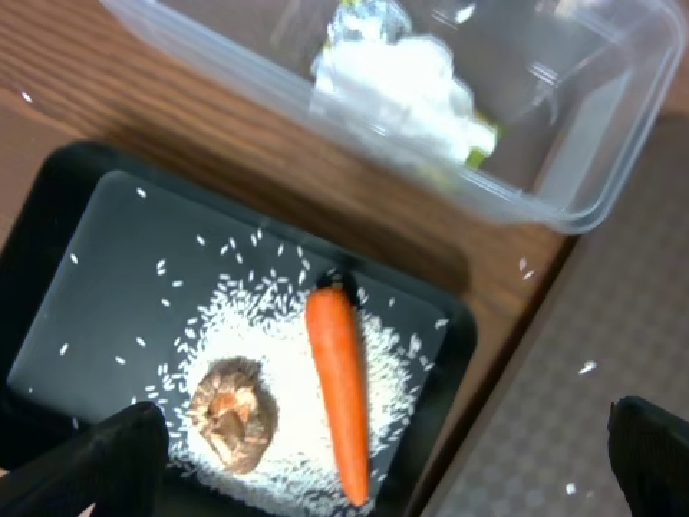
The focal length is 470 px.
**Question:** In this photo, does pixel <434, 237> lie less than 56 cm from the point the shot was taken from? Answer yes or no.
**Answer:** Yes.

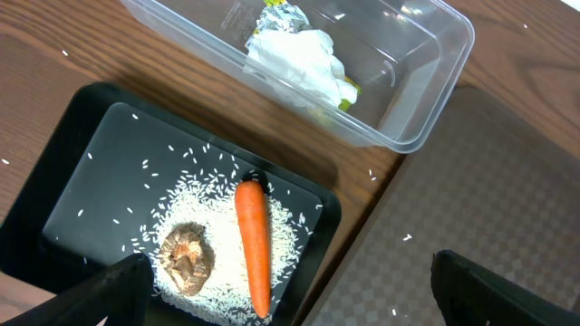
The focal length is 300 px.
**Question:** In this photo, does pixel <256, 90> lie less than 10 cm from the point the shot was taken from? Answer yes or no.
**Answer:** No.

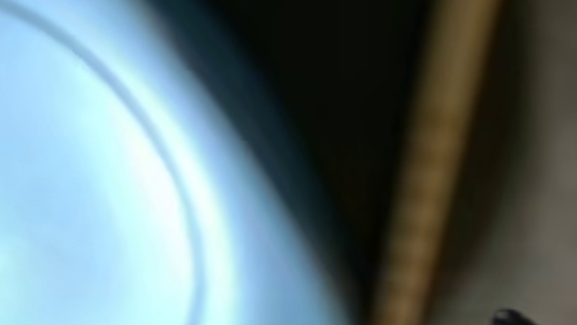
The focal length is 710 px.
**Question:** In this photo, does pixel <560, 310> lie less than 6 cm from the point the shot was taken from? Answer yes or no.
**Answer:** No.

